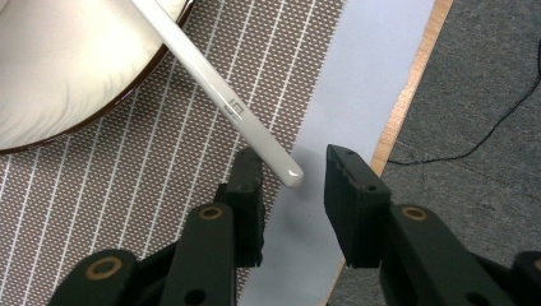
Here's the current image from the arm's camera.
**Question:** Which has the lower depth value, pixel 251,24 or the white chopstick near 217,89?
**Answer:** the white chopstick near 217,89

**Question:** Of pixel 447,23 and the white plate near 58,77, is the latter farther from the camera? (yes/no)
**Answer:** no

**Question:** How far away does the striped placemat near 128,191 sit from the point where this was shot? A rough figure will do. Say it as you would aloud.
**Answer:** thirteen centimetres

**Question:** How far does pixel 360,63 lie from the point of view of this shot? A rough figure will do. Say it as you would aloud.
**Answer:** twelve centimetres

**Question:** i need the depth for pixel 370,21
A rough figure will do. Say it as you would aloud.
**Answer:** twelve centimetres

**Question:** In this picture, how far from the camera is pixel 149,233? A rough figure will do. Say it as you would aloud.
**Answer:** thirteen centimetres

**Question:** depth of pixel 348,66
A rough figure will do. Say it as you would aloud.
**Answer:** twelve centimetres

